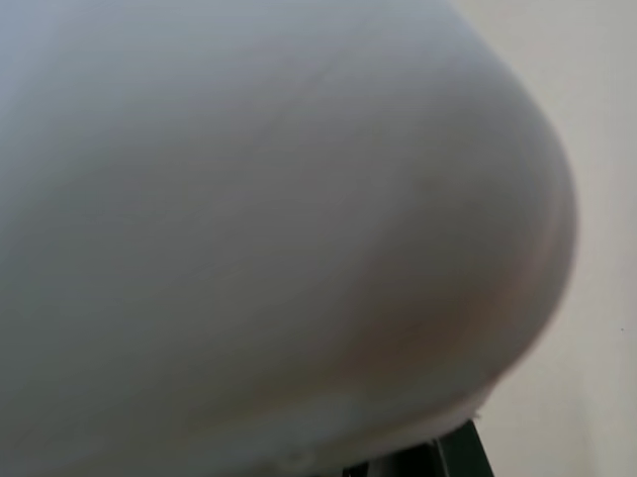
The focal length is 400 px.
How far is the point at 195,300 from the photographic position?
4.09 inches

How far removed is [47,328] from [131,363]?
0.077 feet

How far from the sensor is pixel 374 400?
0.093 metres

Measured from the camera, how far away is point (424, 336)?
104mm

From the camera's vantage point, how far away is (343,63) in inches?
4.57

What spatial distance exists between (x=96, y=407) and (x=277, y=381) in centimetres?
4.2

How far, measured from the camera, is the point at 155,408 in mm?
93

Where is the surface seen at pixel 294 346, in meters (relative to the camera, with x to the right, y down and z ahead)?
(-0.006, 0.027, 0.098)

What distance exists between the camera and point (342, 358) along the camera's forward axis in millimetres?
97

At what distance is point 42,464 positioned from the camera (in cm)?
8.7

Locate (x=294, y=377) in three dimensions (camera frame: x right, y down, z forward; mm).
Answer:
(-6, 34, 96)

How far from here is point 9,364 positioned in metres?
0.095

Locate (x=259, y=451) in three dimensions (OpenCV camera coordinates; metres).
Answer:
(-0.014, 0.049, 0.090)

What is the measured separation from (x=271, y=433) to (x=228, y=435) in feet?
0.034

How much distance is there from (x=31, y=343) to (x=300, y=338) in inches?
2.61

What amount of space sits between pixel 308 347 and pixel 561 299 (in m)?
0.081

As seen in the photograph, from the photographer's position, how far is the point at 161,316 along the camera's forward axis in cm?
10.3

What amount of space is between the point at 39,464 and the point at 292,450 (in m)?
0.056
